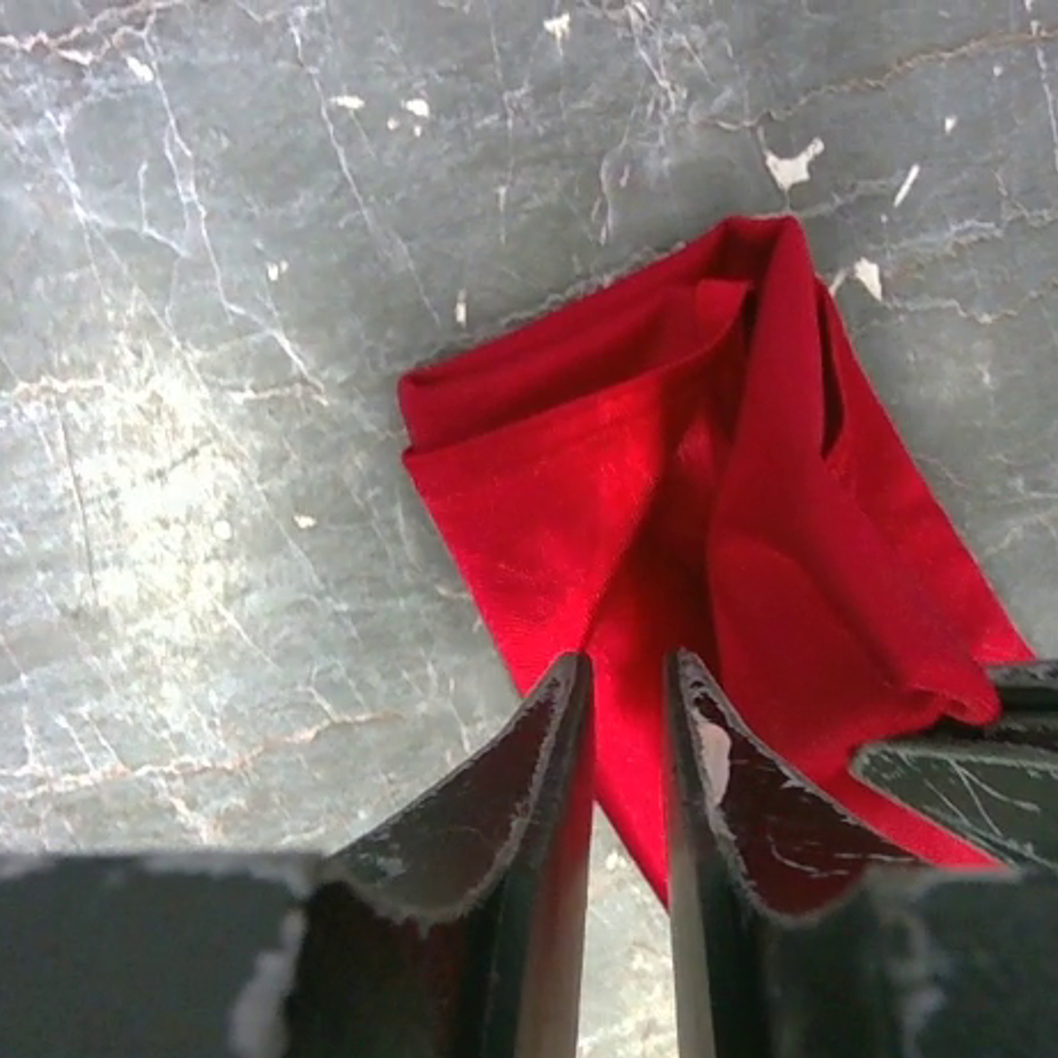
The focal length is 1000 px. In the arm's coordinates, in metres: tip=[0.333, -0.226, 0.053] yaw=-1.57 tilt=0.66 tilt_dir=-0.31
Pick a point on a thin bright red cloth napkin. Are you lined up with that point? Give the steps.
Thin bright red cloth napkin: at (666, 476)
Going straight down, the gripper lands at: (587, 616)
Offset right in the picture ≈ 0.012 m
Offset up in the picture ≈ 0.026 m
Picture right, in the arm's axes = (cos(yaw), sin(yaw)) = (cos(-1.57), sin(-1.57)) = (0.001, -1.000)
Picture up, in the arm's axes = (-sin(yaw), cos(yaw)) = (1.000, 0.001)
Move = offset right × picture right + offset up × picture up = 0.012 × (0.001, -1.000) + 0.026 × (1.000, 0.001) = (0.026, -0.012) m
New position = tip + move = (0.333, -0.226) + (0.026, -0.012) = (0.359, -0.238) m
Length of the move = √(0.026² + (-0.012)²) = 0.029 m
Lined up (within 0.02 m)? 0.029 ≥ 0.02, so no
